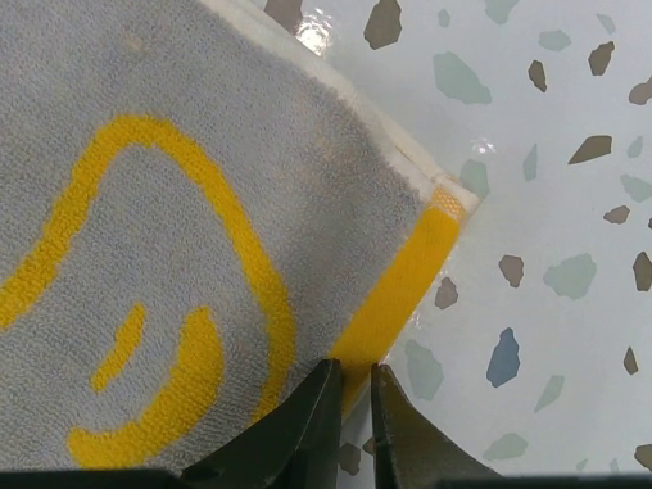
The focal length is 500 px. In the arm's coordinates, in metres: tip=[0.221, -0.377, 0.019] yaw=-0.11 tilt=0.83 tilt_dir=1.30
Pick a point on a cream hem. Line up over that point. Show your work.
Cream hem: pixel (339, 86)
Spot straight below the gripper: (353, 370)
Gap right in the picture ≈ -0.004 m
Gap up in the picture ≈ 0.085 m
Picture right, in the arm's axes = (cos(yaw), sin(yaw)) = (cos(-0.11), sin(-0.11)) = (0.994, -0.110)
Picture up, in the arm's axes = (-sin(yaw), cos(yaw)) = (0.110, 0.994)
Move = gap right * picture right + gap up * picture up = -0.004 * (0.994, -0.110) + 0.085 * (0.110, 0.994) = (0.005, 0.085) m
New position = tip + move = (0.221, -0.377) + (0.005, 0.085) = (0.226, -0.292) m
Distance to move = sqrt(0.005^2 + 0.085^2) = 0.085 m
Already lined up (within 0.02 m)? 0.085 >= 0.02, so no
